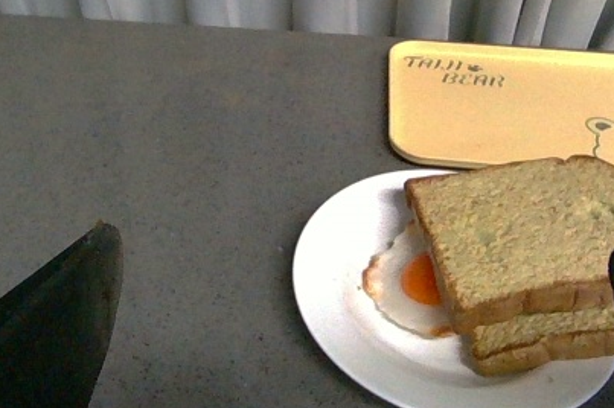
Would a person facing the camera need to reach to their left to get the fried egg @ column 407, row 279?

yes

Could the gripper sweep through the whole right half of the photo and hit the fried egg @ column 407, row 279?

yes

